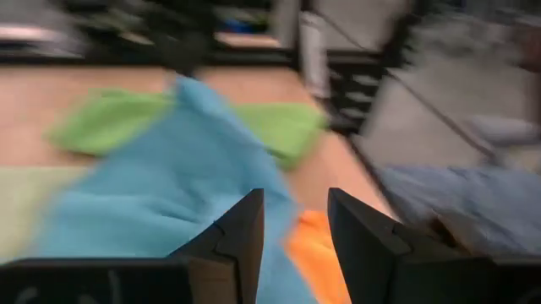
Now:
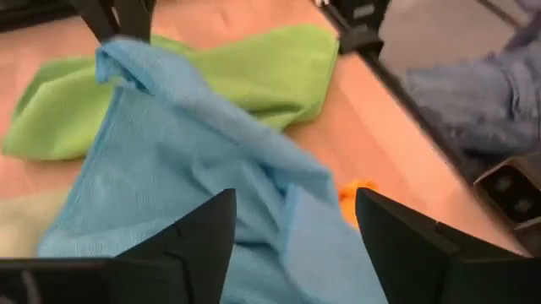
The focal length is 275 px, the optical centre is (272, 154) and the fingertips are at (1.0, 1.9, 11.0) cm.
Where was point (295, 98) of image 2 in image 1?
[282, 149]
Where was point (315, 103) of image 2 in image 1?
[295, 157]
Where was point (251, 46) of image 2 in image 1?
[256, 110]
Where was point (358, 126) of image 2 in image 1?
[326, 181]
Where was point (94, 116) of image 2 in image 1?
[124, 130]
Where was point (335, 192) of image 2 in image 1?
[296, 216]
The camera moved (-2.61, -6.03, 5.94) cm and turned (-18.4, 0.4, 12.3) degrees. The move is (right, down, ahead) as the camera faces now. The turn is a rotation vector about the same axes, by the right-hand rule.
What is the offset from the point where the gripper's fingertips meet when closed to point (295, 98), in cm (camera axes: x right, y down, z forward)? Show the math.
Same point in image 1: (282, 149)
Lens distortion: small
Corrected for the turn = (282, 149) rotated by (18.4, -0.4, -12.3) degrees = (269, 56)
Disparity in y = 56 - 98 = -42 px
Pixels from centre = 56 - 154 = -98 px
Depth = (focal length × move down - pixels from centre × move ahead) / disparity = (275 × (-6.03) - (-98) × 5.94) / (-42) = (-1658.25 - (-582.12)) / (-42) = -1076.13 / (-42) = 25.6 cm
Right of the camera = (x - centre x) × depth / focal length = (295 - 272) × 25.6 / 275 = 2.1 cm
Down from the camera = (y - centre y) × depth / focal length = (98 - 154) × 25.6 / 275 = -5.2 cm
From the fingertips = (right, down, depth) - fingertips = (2.1, -5.2, 25.6) - (1.0, 1.9, 11.0) = (1.1, -7.1, 14.6) cm
Between the fingers? no
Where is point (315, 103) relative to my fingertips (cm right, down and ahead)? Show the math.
Same point in image 1: (295, 157)
Lens distortion: small
Corrected for the turn = (295, 157) rotated by (18.4, -0.4, -12.3) degrees = (284, 61)
Disparity in y = 61 - 103 = -42 px
Pixels from centre = 61 - 154 = -93 px
Depth = (focal length × move down - pixels from centre × move ahead) / disparity = (275 × (-6.03) - (-93) × 5.94) / (-42) = (-1658.25 - (-552.42)) / (-42) = -1105.83 / (-42) = 26.3 cm
Right of the camera = (x - centre x) × depth / focal length = (315 - 272) × 26.3 / 275 = 4.1 cm
Down from the camera = (y - centre y) × depth / focal length = (103 - 154) × 26.3 / 275 = -4.9 cm
From the fingertips = (right, down, depth) - fingertips = (4.1, -4.9, 26.3) - (1.0, 1.9, 11.0) = (3.1, -6.8, 15.3) cm
Between the fingers? no
